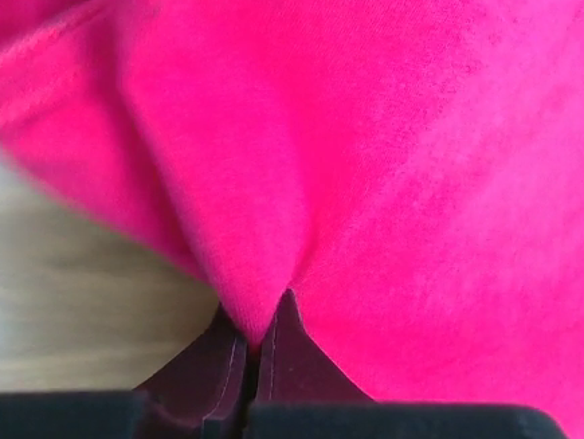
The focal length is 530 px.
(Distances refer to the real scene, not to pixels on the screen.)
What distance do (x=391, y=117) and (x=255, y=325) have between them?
0.254 feet

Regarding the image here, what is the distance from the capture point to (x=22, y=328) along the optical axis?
5.65 inches

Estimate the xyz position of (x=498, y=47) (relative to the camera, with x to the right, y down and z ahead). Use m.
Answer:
(0.064, -0.053, 0.164)

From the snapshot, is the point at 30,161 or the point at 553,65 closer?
the point at 30,161

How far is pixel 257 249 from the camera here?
0.132 m

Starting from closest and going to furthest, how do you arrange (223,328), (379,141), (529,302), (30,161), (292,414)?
(292,414)
(223,328)
(30,161)
(379,141)
(529,302)

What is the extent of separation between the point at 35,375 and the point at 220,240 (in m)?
0.071

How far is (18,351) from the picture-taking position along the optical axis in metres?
0.145

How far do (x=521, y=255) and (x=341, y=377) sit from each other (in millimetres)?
130

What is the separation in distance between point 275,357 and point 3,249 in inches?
3.43

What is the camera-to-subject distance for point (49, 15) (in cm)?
12.5

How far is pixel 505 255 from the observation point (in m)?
0.187

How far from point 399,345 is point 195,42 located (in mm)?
114

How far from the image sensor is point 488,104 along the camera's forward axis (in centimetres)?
16.8

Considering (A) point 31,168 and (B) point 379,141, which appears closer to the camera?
(A) point 31,168

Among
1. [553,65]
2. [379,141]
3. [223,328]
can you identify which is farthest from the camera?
[553,65]

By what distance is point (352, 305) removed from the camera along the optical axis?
0.539 feet

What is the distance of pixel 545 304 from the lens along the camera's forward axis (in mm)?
199

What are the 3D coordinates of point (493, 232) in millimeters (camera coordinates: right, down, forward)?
(70, 5, 182)

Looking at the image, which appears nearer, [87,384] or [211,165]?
[211,165]

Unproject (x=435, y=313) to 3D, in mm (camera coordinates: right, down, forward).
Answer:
(49, 32, 179)

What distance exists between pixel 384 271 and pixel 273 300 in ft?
0.167

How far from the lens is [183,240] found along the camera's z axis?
14.5 centimetres
